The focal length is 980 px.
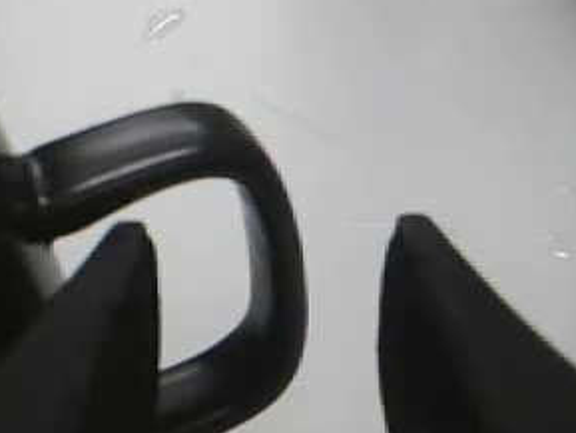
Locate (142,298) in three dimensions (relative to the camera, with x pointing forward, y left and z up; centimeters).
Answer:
(11.0, 1.6, -0.9)

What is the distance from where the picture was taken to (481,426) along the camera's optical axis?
81 millimetres

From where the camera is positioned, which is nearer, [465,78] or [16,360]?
[16,360]

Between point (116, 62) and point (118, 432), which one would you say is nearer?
point (118, 432)

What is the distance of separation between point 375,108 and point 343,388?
0.089 metres

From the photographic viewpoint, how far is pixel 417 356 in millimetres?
103

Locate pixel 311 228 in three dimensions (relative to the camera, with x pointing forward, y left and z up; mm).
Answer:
(219, -5, -3)

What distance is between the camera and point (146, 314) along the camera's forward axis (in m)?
0.114

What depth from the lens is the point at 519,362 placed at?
0.089 m

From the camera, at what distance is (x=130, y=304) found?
10.4 cm

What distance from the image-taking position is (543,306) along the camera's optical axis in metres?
0.197

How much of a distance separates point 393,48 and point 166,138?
0.169 meters

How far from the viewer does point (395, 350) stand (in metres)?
0.113

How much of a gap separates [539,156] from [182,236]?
0.281ft

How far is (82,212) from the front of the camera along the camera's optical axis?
110mm

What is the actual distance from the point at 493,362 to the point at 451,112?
165 mm

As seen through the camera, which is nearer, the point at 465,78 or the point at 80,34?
the point at 465,78

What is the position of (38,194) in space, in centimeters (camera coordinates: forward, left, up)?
(10.9, 2.8, 0.2)

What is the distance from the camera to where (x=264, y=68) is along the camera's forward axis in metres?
0.269

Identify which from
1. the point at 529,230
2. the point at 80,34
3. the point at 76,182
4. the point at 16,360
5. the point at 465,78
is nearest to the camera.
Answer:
the point at 16,360

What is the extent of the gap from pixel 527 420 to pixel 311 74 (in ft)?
0.632

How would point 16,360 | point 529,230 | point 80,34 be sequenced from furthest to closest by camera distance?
1. point 80,34
2. point 529,230
3. point 16,360

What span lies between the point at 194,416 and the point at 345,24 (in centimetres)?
17.1
